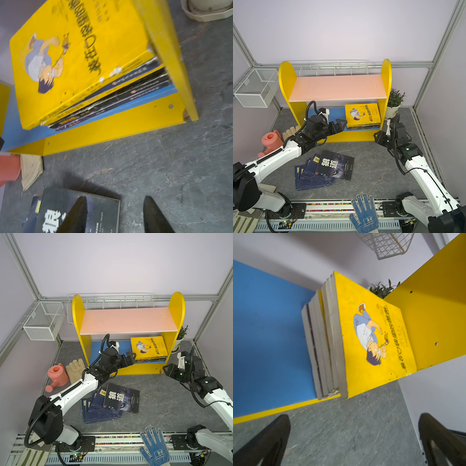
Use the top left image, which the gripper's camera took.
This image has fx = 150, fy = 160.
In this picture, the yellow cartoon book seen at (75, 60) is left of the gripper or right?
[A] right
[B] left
B
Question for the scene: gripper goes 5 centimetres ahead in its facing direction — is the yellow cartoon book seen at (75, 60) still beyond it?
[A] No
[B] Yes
B
